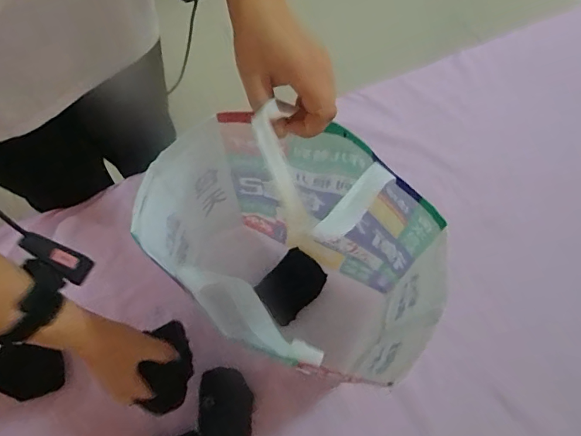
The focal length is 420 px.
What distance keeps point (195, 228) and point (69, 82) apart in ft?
0.751

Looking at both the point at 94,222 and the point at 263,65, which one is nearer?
the point at 263,65

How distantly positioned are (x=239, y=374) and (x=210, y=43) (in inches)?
20.17

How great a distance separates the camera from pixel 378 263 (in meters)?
0.558

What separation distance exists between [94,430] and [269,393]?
8.89 inches

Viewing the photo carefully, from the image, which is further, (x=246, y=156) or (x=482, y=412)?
(x=482, y=412)

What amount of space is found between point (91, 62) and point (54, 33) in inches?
2.24

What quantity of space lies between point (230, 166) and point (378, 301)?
299mm

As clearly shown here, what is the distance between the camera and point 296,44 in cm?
34.2

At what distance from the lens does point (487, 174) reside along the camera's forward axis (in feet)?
2.504

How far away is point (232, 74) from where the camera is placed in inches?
27.10

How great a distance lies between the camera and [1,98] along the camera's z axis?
1.504ft

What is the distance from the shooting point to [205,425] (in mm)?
533

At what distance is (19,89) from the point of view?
1.520 ft

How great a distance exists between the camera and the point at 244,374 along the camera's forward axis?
563 mm

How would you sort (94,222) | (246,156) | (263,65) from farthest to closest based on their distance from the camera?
(94,222)
(246,156)
(263,65)

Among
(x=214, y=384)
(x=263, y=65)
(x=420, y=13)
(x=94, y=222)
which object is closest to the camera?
(x=263, y=65)

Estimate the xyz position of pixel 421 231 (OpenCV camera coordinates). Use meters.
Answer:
(0.121, 0.013, 0.397)

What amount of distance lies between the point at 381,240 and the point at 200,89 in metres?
0.438

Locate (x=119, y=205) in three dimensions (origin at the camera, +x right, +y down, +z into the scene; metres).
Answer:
(-0.271, -0.020, 0.658)

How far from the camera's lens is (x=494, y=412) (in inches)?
22.82

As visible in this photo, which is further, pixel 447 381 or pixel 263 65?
pixel 447 381

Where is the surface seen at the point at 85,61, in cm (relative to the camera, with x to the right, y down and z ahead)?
(-23.8, -18.2, 48.0)
